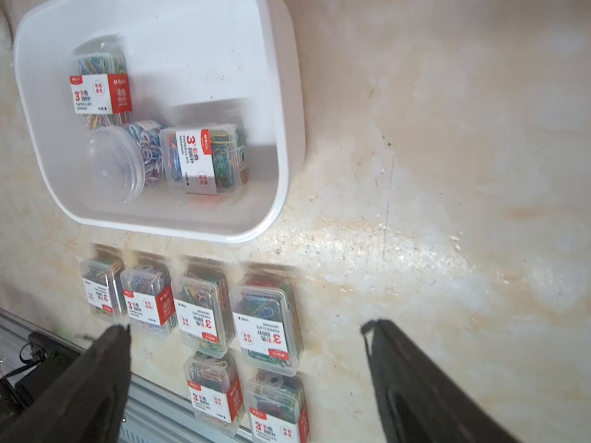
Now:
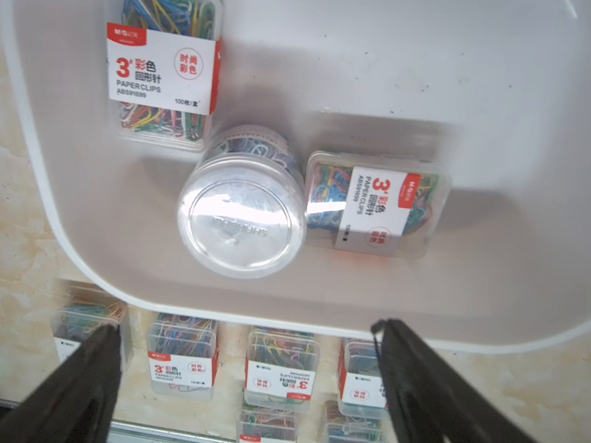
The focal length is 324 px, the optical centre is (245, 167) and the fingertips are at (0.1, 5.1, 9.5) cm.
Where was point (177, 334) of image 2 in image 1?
[137, 276]
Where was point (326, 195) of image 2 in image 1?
[170, 153]
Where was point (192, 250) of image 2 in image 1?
[94, 184]
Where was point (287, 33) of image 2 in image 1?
[151, 64]
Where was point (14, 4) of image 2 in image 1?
[20, 73]
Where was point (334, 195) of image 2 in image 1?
[173, 152]
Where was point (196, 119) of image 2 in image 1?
[108, 117]
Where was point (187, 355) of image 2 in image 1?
[142, 292]
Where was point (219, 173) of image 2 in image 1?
[98, 137]
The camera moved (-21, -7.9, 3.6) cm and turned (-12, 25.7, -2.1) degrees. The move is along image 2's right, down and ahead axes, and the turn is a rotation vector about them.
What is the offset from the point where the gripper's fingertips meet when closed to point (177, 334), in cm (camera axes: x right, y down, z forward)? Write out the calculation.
In image 1: (137, 276)
Lens distortion: small
Corrected for the turn = (137, 276) rotated by (12, -25.7, 2.1) degrees = (-60, 217)
Parallax in x = -60 - 177 = -237 px
Pixels from centre = -60 - 245 = -305 px
Depth = (focal length * move right - pixels from centre * move ahead) / parallax = (324 * (-21) - (-305) * 3.6) / (-237) = (-6804 - (-1098)) / (-237) = -5706 / (-237) = 24.1 cm
Right of the camera: about -5.0 cm
Down from the camera: about 11.6 cm
Offset = (right, down, depth) - fingertips = (-5.0, 11.6, 24.1) - (0.1, 5.1, 9.5) = (-5.1, 6.5, 14.6) cm
Would closing now pinch that exact spot? no
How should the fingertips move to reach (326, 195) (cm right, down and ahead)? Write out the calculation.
In image 1: (170, 153)
Lens distortion: small
Corrected for the turn = (170, 153) rotated by (12, -25.7, 2.1) degrees = (-20, 62)
Parallax in x = -20 - 326 = -346 px
Pixels from centre = -20 - 245 = -265 px
Depth = (focal length * move right - pixels from centre * move ahead) / parallax = (324 * (-21) - (-265) * 3.6) / (-346) = (-6804 - (-954)) / (-346) = -5850 / (-346) = 16.9 cm
Right of the camera = (x - centre x) * depth / focal length = (326 - 245) * 16.9 / 324 = 4.2 cm
Down from the camera = (y - centre y) * depth / focal length = (195 - 167) * 16.9 / 324 = 1.5 cm
Offset = (right, down, depth) - fingertips = (4.2, 1.5, 16.9) - (0.1, 5.1, 9.5) = (4.1, -3.6, 7.4) cm
Would closing now pinch that exact spot? no
